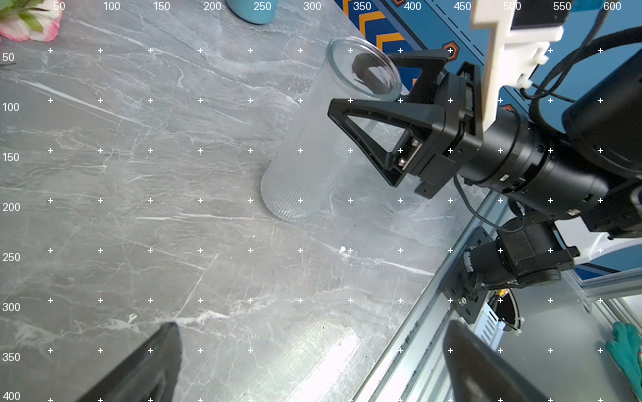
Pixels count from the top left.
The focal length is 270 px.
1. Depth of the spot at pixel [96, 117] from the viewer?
30.2 cm, roughly.
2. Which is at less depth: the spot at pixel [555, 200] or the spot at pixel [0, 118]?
It's the spot at pixel [555, 200].
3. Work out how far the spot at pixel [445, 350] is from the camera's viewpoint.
Depth: 10.0 cm.
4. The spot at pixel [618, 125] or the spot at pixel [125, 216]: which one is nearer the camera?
It's the spot at pixel [618, 125].
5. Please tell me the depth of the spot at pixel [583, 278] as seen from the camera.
Roughly 68.0 cm from the viewpoint.
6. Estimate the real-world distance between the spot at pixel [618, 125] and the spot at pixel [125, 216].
Approximately 40.3 cm.
